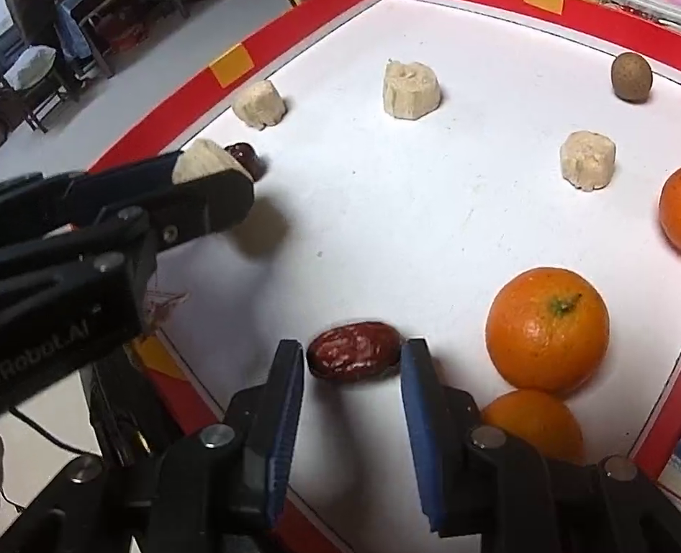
the spot at (x=186, y=19) camera range: 297.9 cm
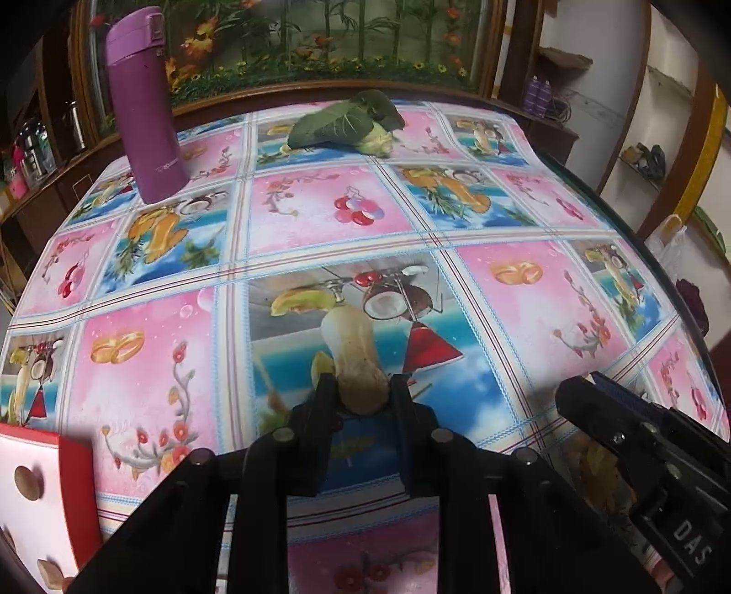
the spot at (x=233, y=351) camera range: 13.8 cm
